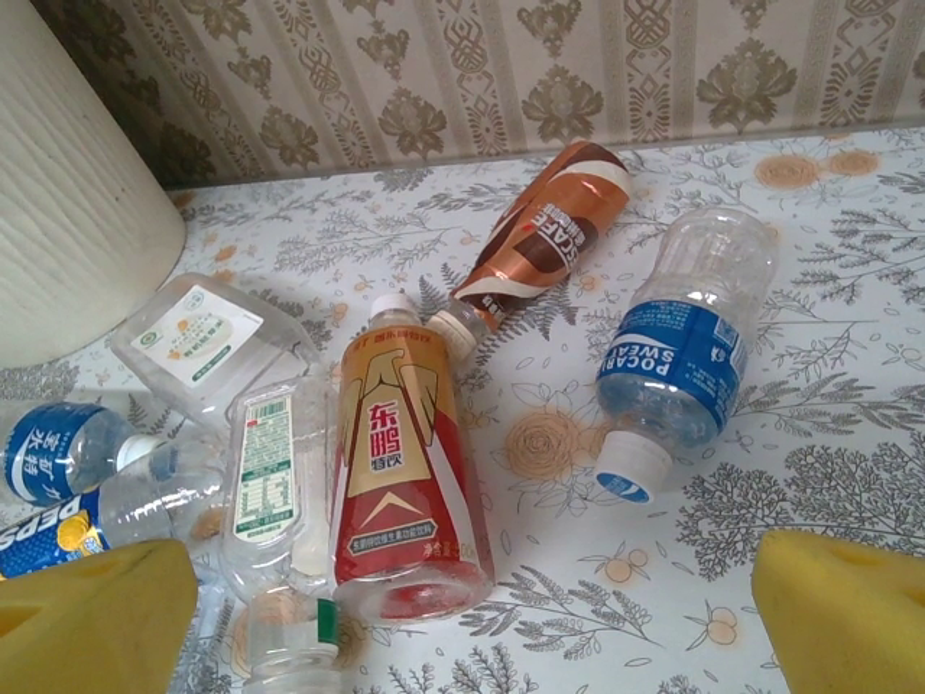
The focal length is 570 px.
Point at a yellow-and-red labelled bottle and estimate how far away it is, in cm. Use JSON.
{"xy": [412, 550], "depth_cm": 22.5}
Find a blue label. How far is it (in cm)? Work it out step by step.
Position in the image: (44, 434)
Edge pixels: (28, 501), (63, 402)
Apparent span = √((63 - 28)² + (501 - 402)²) = 105 px
Real span ≈ 6.1 cm
Distance from the camera = focal length · real span / apparent span = 570 · 6.1 / 105 = 33.1 cm
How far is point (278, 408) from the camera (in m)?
0.30
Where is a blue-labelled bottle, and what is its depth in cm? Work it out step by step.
Position in the image: (669, 376)
Edge pixels: (620, 327), (739, 381)
Apparent span = √((739 - 620)² + (381 - 327)²) = 131 px
Real span ≈ 5.9 cm
Distance from the camera = focal length · real span / apparent span = 570 · 5.9 / 131 = 25.7 cm
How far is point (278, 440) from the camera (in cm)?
28.4
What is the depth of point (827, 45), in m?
0.40
